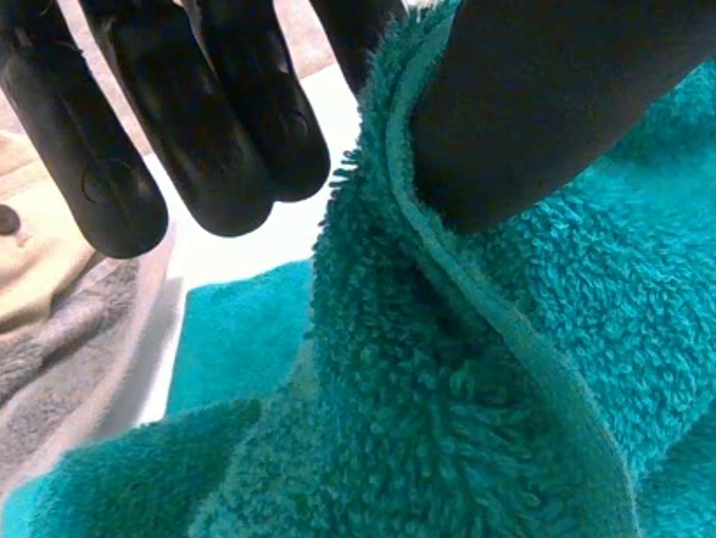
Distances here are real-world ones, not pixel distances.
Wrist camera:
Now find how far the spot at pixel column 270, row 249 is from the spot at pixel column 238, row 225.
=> Approx. 0.229 meters
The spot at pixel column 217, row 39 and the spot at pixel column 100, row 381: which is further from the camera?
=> The spot at pixel column 100, row 381
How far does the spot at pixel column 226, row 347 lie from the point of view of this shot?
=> Approx. 0.280 meters
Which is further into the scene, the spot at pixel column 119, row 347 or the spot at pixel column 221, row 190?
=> The spot at pixel column 119, row 347
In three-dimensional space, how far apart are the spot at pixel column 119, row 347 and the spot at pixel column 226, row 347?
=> Approx. 0.046 meters
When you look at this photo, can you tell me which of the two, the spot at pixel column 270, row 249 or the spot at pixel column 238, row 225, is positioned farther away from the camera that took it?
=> The spot at pixel column 270, row 249
